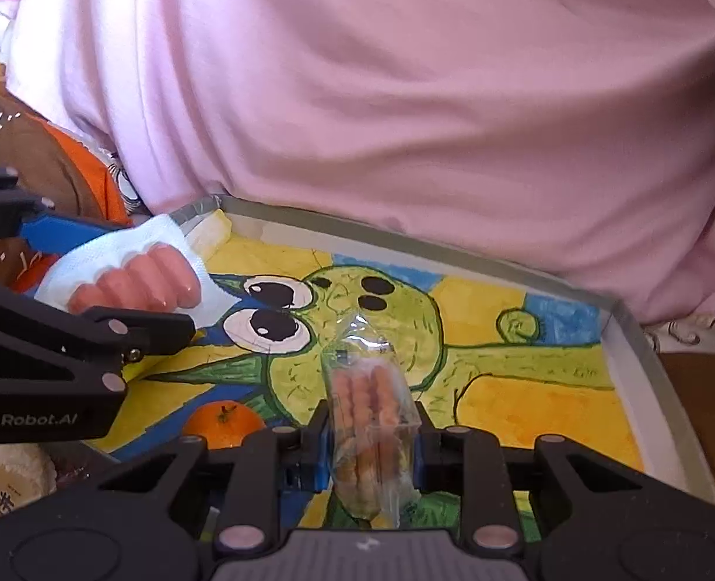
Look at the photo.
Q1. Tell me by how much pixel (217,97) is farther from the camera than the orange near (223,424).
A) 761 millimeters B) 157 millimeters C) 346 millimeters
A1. B

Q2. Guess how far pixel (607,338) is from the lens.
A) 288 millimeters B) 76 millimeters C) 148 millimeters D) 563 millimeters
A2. A

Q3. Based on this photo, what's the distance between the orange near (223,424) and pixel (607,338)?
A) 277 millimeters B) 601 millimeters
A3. A

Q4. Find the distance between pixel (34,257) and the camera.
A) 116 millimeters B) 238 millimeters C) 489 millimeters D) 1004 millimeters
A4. B

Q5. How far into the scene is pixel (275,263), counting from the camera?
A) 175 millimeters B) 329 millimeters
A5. B

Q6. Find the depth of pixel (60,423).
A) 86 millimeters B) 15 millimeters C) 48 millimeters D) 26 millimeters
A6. A

